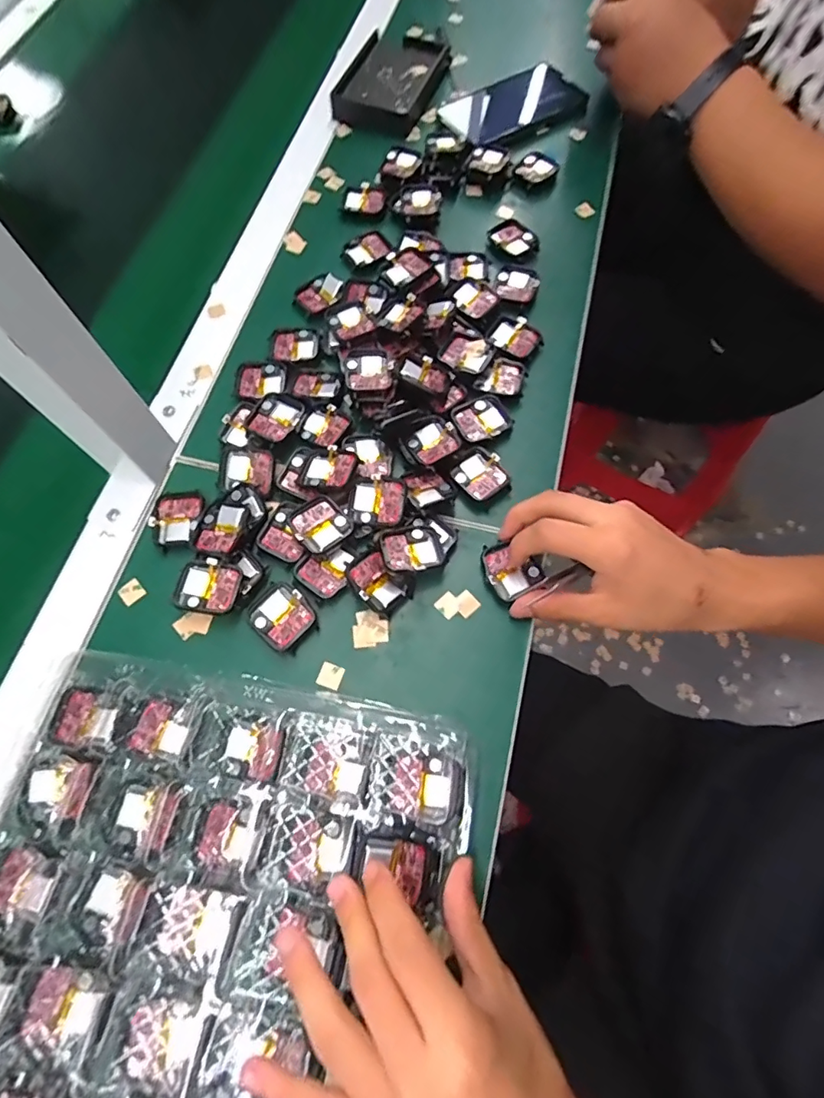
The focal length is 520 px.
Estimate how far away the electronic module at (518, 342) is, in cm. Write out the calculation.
Edge pixels: (496, 322), (536, 353)
Real span ≈ 4.4 cm
Apparent span = √((536 - 496)² + (353 - 322)²) = 51 px
Distance from the camera = focal length · real span / apparent span = 520 · 4.4 / 51 = 44.9 cm
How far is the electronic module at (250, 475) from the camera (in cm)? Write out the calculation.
Edge pixels: (220, 469), (274, 469)
Real span ≈ 4.2 cm
Apparent span = 274 - 220 = 54 px
Distance from the camera = focal length · real span / apparent span = 520 · 4.2 / 54 = 40.4 cm
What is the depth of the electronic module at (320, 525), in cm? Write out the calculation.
Edge pixels: (296, 540), (343, 511)
Real span ≈ 4.0 cm
Apparent span = √((343 - 296)² + (540 - 511)²) = 55 px
Distance from the camera = focal length · real span / apparent span = 520 · 4.0 / 55 = 37.8 cm
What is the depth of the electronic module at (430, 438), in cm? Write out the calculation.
Edge pixels: (405, 458), (453, 426)
Real span ≈ 4.5 cm
Apparent span = √((453 - 405)² + (458 - 426)²) = 58 px
Distance from the camera = focal length · real span / apparent span = 520 · 4.5 / 58 = 40.3 cm
